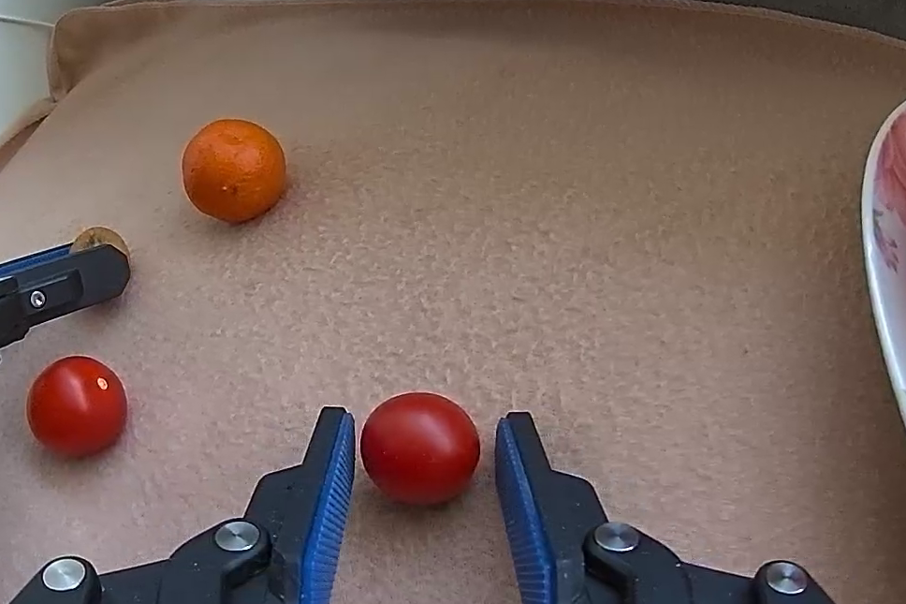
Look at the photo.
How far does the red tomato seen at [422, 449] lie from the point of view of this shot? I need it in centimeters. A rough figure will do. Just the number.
11

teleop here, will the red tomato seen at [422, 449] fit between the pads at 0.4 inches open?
Nope

